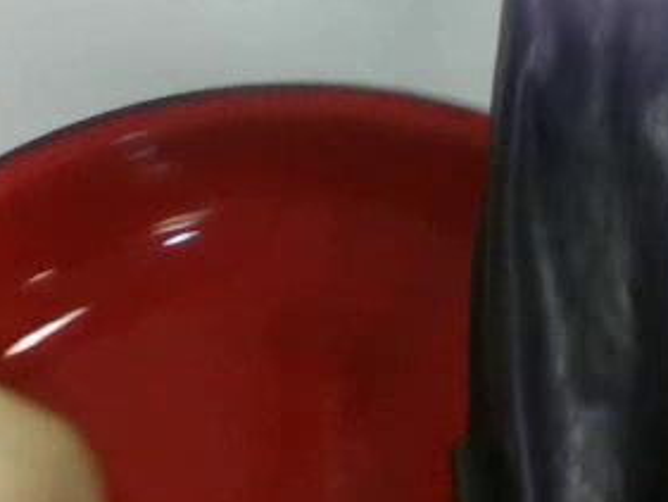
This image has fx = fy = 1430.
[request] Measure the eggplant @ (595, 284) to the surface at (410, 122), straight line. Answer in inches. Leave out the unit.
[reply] 5.7
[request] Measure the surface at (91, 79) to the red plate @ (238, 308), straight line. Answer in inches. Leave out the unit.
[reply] 3.1
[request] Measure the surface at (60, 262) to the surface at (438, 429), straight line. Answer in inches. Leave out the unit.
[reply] 3.6
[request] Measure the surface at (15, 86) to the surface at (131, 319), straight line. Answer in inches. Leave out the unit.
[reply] 3.0
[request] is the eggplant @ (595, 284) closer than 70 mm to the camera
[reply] nope
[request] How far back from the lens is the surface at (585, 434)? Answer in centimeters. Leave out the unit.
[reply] 15.7
